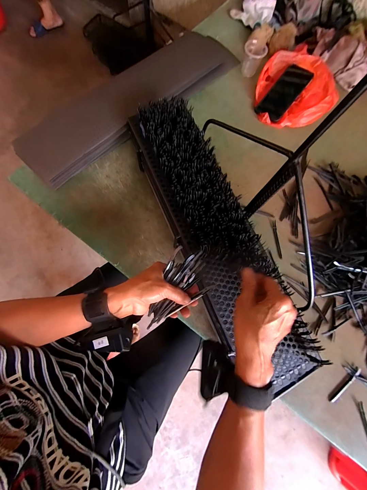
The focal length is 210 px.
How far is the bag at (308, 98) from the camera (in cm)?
58.9
